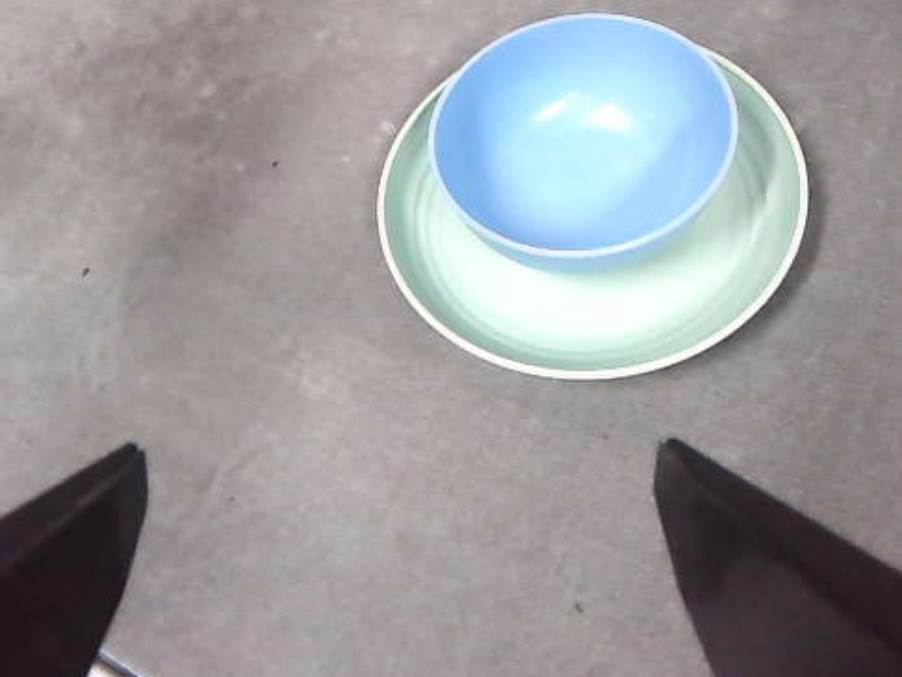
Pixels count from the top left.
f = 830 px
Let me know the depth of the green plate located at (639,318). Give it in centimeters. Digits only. 38.7
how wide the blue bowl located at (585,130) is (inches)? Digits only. 5.2
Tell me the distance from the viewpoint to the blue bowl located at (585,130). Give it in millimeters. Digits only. 446
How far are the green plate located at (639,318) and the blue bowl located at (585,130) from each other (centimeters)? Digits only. 11.4
